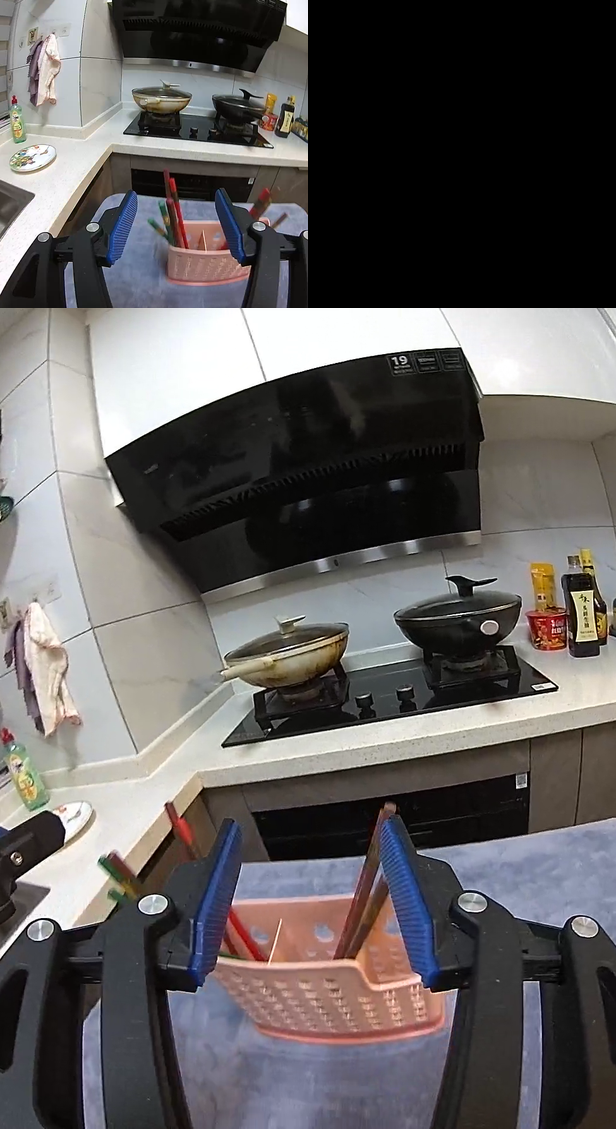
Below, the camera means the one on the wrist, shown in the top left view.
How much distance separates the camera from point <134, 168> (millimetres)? 791 millimetres
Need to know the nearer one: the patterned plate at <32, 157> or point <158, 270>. point <158, 270>
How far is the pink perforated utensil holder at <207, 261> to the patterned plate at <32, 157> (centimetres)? 66 centimetres
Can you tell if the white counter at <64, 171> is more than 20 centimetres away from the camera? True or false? true
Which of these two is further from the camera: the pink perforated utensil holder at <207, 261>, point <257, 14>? point <257, 14>
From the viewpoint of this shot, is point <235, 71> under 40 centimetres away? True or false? false
